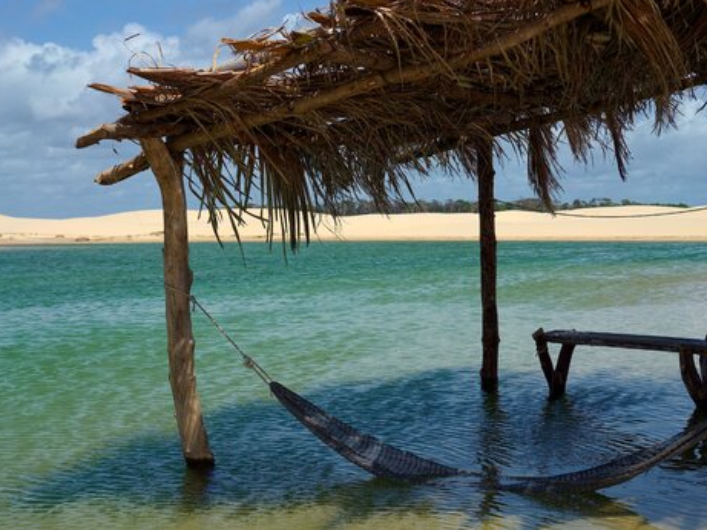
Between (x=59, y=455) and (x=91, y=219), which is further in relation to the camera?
(x=91, y=219)

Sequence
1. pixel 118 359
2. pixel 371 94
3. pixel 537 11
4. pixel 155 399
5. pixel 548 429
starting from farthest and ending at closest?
pixel 118 359 → pixel 155 399 → pixel 548 429 → pixel 371 94 → pixel 537 11

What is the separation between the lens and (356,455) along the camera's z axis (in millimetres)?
5317

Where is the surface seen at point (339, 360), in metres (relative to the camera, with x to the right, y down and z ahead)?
(-0.15, 1.06, 10.23)

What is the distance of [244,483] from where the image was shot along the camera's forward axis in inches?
225

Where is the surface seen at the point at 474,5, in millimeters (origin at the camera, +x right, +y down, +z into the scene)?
(613, -1317, 4671)

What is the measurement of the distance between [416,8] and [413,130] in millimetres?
1996

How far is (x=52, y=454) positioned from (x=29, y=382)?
298cm

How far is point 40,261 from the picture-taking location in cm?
3301

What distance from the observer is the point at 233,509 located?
17.2 ft

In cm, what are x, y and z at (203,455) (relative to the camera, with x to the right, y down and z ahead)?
(-97, 123, 598)

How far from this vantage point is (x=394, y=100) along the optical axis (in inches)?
225

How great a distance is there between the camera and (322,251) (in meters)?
38.1

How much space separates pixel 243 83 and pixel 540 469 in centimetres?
297

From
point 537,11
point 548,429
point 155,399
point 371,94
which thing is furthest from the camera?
point 155,399

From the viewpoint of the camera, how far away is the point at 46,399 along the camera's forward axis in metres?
8.45

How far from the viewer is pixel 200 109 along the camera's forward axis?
5513mm

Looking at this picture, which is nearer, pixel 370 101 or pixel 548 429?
pixel 370 101

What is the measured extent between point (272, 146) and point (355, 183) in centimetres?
79

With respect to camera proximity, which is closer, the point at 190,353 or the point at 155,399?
the point at 190,353

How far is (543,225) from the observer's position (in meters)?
50.0

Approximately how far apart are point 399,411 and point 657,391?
2.30 m

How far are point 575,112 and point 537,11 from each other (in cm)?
218
